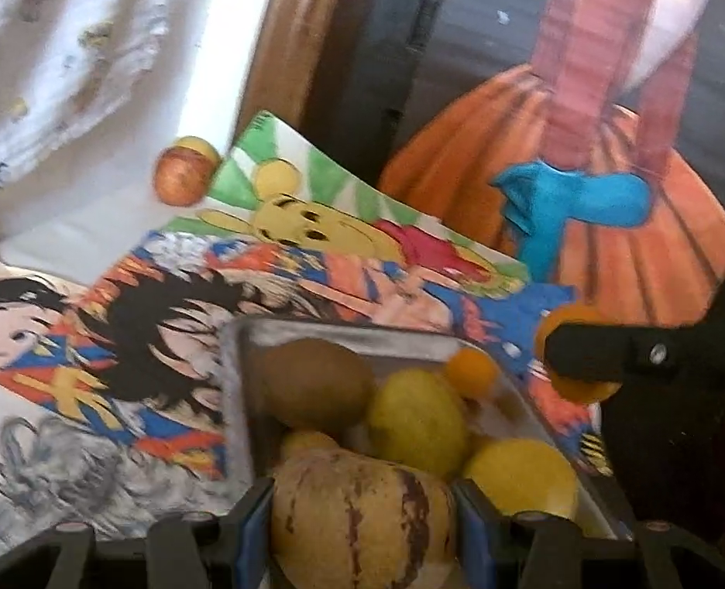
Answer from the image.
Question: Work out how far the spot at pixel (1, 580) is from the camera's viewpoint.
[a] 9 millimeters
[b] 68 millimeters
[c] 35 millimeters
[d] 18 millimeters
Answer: [b] 68 millimeters

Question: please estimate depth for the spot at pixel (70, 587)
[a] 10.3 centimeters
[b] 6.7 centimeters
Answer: [b] 6.7 centimeters

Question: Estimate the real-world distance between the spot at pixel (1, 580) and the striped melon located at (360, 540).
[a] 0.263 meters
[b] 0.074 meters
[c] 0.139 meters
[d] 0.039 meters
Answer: [b] 0.074 meters

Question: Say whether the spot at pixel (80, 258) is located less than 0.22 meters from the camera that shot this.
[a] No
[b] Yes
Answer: [a] No

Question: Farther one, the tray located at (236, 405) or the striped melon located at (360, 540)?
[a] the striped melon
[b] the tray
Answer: [b] the tray

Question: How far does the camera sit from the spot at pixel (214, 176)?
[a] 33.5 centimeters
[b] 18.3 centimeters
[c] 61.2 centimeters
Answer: [c] 61.2 centimeters

